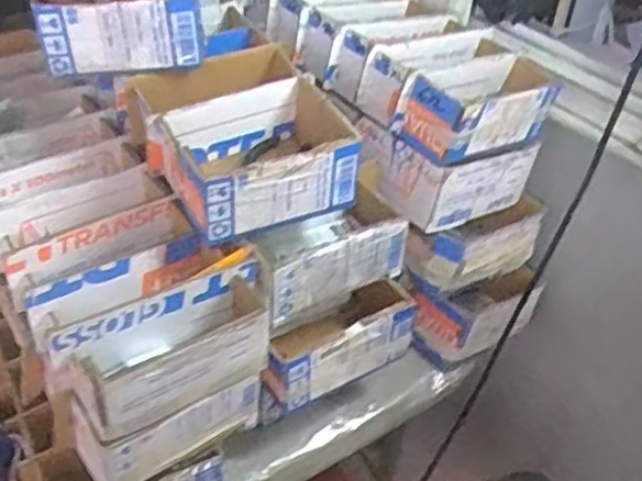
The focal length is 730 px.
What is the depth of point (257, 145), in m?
0.67
